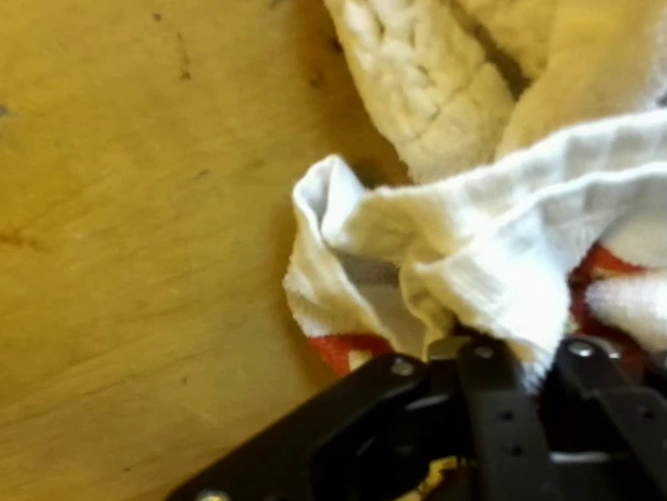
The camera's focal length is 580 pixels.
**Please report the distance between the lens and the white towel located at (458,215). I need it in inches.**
4.8 in

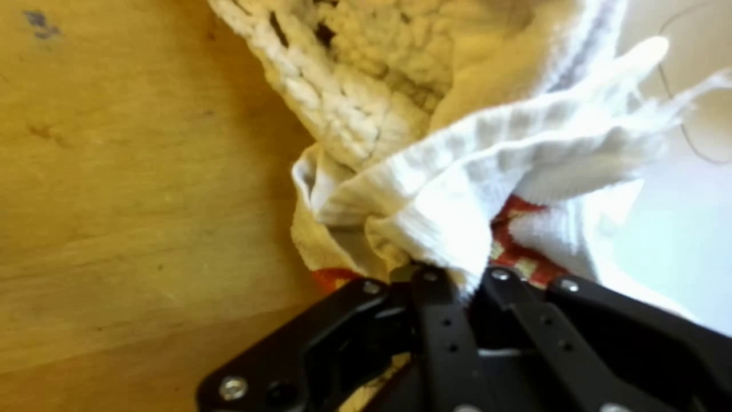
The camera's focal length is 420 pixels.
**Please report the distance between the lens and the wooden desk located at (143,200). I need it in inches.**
6.3 in

